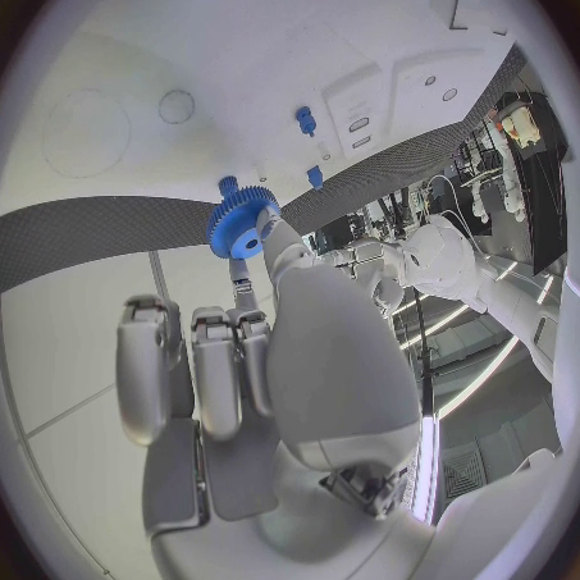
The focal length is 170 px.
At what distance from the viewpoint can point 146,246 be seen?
8.46 inches

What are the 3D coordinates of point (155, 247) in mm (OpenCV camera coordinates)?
(-223, -56, 234)

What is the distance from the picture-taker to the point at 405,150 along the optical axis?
24.0cm

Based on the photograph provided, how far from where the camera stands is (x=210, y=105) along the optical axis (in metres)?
0.09

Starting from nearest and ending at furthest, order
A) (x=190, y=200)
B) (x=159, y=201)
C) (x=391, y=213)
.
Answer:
(x=159, y=201) < (x=190, y=200) < (x=391, y=213)

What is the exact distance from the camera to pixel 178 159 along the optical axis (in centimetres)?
11.4

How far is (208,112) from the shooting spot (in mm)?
88

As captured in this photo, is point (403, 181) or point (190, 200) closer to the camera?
point (190, 200)

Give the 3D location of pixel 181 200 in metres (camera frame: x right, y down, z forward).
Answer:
(-0.126, -0.083, 0.168)

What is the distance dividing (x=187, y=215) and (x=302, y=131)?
0.17 m

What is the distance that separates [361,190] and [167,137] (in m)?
0.44

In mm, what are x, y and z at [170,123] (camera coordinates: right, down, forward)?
(-81, -90, 80)

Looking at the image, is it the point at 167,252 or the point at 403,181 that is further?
the point at 167,252

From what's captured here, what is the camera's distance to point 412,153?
25.3cm

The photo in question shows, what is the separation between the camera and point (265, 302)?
129.7cm

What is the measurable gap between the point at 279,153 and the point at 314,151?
49 millimetres

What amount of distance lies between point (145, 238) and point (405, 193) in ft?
2.77

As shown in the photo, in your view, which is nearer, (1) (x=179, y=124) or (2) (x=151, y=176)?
(1) (x=179, y=124)

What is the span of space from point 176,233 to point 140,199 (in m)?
0.11

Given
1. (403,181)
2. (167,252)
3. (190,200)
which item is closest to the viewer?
(190,200)

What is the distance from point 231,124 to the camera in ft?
0.36

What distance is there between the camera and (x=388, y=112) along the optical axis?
0.438ft

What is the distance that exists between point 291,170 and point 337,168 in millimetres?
89
